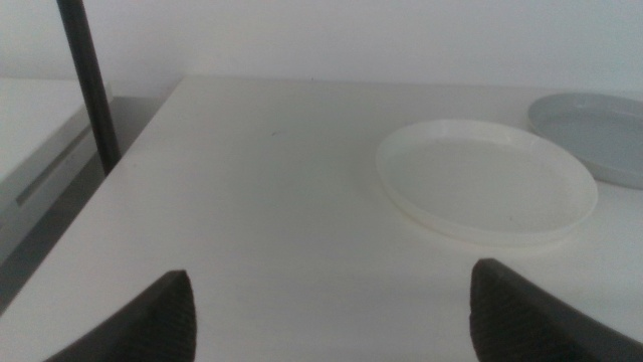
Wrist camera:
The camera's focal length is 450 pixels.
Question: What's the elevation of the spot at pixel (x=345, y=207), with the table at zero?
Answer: Its height is 0.0 centimeters.

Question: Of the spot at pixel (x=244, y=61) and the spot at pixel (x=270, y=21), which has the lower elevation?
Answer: The spot at pixel (x=244, y=61) is lower.

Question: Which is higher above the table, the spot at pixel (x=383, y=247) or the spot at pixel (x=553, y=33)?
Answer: It's the spot at pixel (x=553, y=33).

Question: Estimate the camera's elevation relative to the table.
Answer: The camera is at 22.5 centimeters.

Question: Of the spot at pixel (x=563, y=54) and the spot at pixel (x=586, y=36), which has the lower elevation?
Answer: The spot at pixel (x=563, y=54) is lower.

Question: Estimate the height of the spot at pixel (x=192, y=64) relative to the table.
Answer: Its height is 1.7 centimeters.

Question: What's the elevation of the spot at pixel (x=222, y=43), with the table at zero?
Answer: Its height is 4.6 centimeters.

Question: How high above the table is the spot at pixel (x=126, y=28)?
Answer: It's 6.2 centimeters up.

